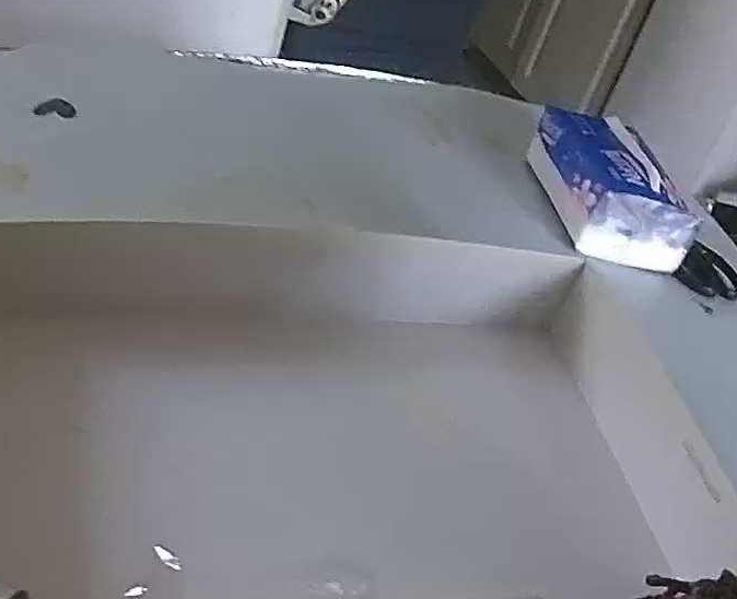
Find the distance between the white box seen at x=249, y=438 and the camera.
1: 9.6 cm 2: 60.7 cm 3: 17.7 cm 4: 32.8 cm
4
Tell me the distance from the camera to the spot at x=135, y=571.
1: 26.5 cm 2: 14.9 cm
1
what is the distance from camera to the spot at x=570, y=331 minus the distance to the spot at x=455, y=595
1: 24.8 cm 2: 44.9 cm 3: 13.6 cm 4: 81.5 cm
3
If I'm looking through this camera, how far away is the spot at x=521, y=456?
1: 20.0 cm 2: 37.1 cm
2
